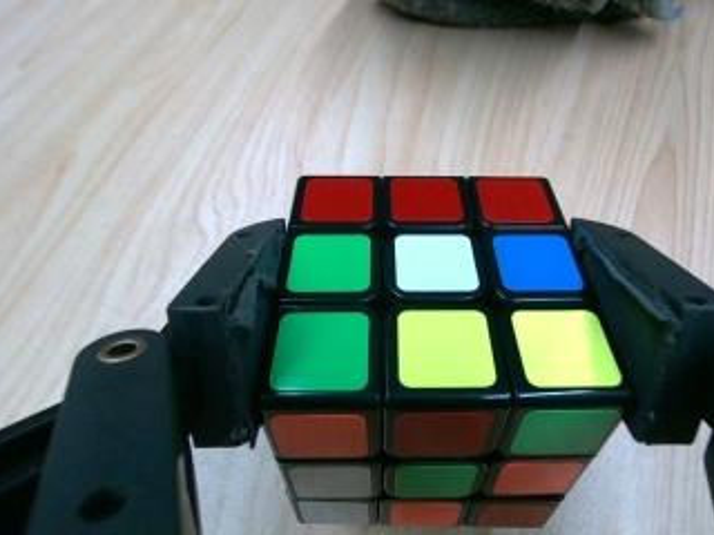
The spot at pixel [483, 313] appears at a camera distance of 0.085 meters.
Seen from the camera, the spot at pixel [447, 74] lies at a depth of 0.216 meters.
The z-distance from the camera to the spot at pixel [507, 186] is 0.109 meters.
From where the picture was taken, the spot at pixel [400, 79] is about 0.217 meters away.
